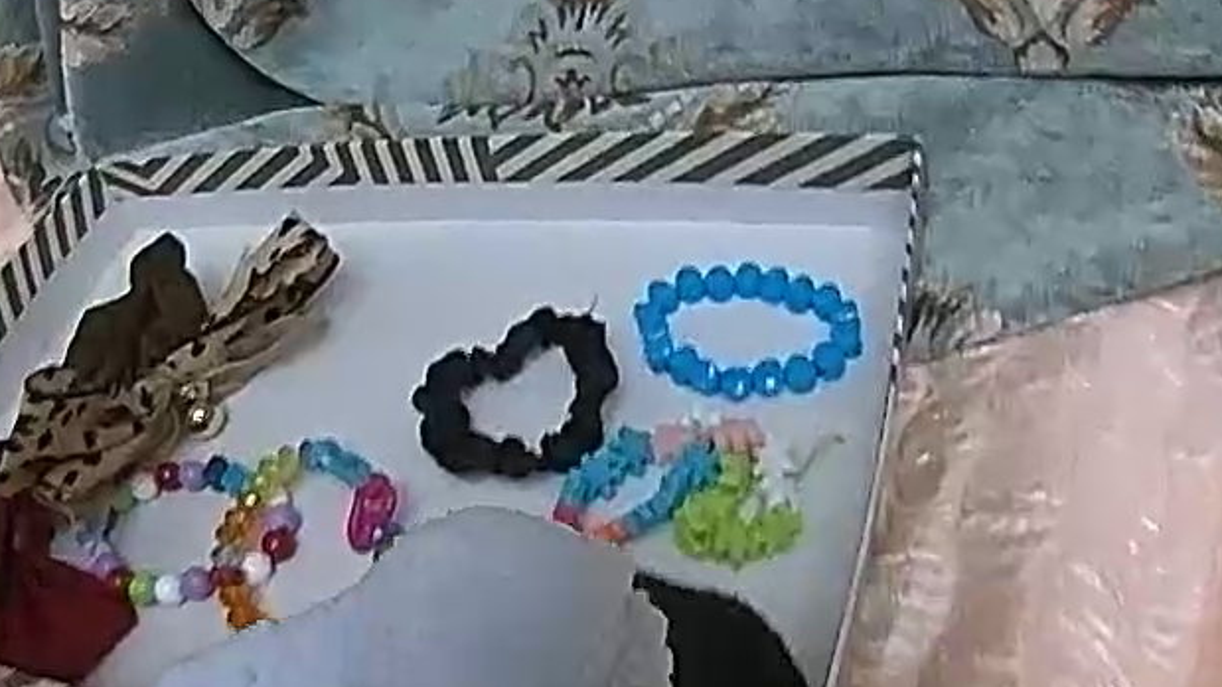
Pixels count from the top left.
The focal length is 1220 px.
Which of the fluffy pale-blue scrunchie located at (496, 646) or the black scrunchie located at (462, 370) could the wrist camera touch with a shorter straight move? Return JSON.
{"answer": "the fluffy pale-blue scrunchie"}
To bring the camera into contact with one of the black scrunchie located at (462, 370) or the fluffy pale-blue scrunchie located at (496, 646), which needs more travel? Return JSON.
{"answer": "the black scrunchie"}
